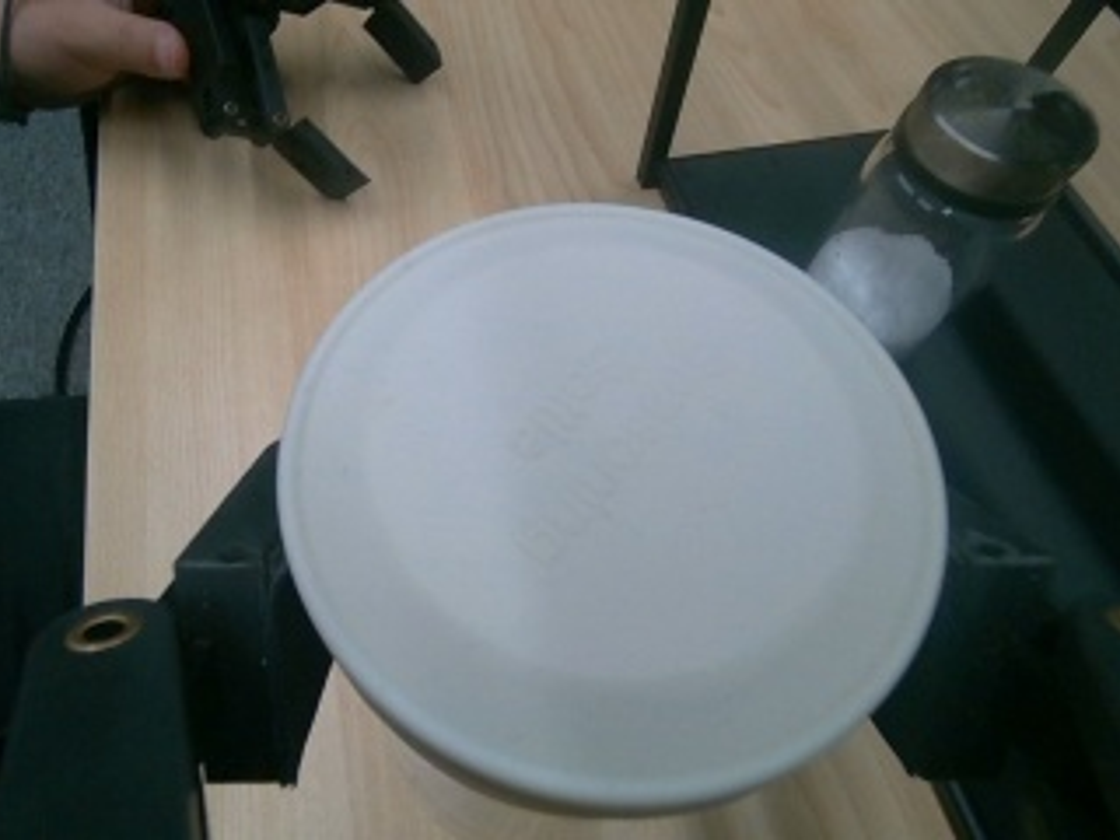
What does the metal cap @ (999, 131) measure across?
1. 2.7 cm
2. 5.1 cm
2. 5.1 cm
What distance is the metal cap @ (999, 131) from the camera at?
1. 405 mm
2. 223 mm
2. 223 mm
